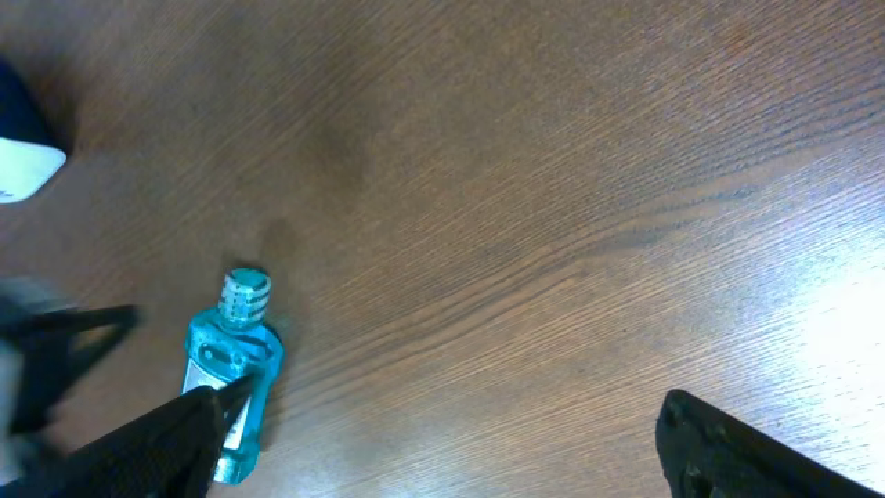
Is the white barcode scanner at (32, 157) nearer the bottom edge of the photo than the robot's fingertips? No.
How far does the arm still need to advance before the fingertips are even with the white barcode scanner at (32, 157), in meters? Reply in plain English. Measured along the approach axis, the fingertips are short of the white barcode scanner at (32, 157) by 0.273m.
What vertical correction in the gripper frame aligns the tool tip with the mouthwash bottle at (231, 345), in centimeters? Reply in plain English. The up/down offset of the mouthwash bottle at (231, 345) from the tool axis, in the gripper's frame, is 12.3cm down.
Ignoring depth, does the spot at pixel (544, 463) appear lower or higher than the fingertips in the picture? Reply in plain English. The spot at pixel (544, 463) is lower in the picture.
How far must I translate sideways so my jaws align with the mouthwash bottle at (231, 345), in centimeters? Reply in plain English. With respect to the gripper tips, the lateral displacement of the mouthwash bottle at (231, 345) is 14.8cm left.
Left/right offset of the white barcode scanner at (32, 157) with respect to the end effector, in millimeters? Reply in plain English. The left/right displacement of the white barcode scanner at (32, 157) relative to the tool tip is 321mm left.
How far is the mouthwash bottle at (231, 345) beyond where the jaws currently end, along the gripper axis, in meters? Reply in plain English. Projected onto the approach axis, the distance from the fingertips to the mouthwash bottle at (231, 345) comes to 0.186m.
